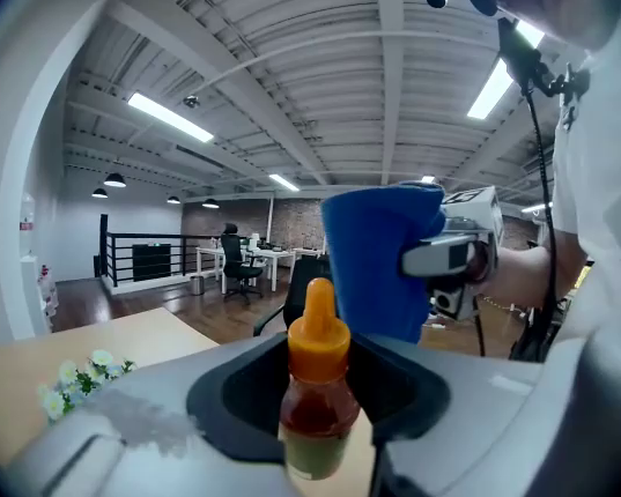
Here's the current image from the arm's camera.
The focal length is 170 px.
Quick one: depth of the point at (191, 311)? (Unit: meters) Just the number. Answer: 2.07
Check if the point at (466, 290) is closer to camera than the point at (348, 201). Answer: no
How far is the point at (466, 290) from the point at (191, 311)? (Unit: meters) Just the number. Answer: 2.76
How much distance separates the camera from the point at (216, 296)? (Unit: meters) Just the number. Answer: 2.74
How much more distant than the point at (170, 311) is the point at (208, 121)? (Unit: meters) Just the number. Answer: 0.40
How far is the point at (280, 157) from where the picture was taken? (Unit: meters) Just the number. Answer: 3.81
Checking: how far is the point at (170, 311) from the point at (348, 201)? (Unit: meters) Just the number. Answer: 2.79
